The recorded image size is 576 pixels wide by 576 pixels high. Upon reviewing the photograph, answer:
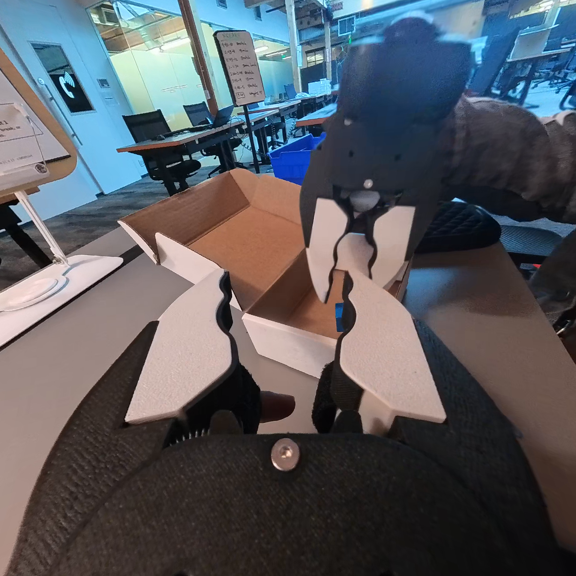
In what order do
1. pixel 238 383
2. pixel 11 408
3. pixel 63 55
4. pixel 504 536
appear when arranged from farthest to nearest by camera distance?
pixel 63 55 → pixel 11 408 → pixel 238 383 → pixel 504 536

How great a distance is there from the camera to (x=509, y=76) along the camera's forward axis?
162.78 inches

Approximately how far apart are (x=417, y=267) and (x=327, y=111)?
2.04 metres

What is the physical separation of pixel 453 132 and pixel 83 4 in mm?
6474

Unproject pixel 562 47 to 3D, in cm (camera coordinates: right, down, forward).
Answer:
(430.9, -377.6, 379.6)

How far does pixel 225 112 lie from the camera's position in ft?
8.32

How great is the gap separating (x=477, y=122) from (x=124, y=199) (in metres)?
4.73

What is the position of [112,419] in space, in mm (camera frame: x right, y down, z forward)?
(-43, 32, 59)

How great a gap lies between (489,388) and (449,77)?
195 mm

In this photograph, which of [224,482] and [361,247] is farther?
[361,247]

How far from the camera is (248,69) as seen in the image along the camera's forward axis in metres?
1.43

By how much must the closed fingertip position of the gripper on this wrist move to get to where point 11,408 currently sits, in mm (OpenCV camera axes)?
(-258, 122, 82)

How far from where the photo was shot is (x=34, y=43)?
332.6 cm

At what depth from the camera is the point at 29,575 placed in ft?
0.13

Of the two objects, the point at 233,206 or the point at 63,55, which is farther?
the point at 63,55

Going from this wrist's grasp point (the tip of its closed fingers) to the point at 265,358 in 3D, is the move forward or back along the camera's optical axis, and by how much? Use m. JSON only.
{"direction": "forward", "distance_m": 0.083}

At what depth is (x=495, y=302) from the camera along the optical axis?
237 millimetres

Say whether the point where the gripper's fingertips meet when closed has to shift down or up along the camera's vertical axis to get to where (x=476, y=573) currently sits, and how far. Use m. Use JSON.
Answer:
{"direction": "down", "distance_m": 0.052}

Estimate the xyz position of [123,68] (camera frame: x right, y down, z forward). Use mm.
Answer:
(-2883, -3843, 4227)

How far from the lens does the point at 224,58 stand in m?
1.33

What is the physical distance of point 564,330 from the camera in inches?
10.04

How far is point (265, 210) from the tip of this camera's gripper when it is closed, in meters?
0.19

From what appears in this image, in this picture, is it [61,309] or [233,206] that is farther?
[61,309]

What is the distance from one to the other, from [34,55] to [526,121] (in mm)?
5730

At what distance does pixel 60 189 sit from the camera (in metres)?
3.72

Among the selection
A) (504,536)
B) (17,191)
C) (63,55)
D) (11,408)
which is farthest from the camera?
(63,55)

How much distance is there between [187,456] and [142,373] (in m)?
0.03
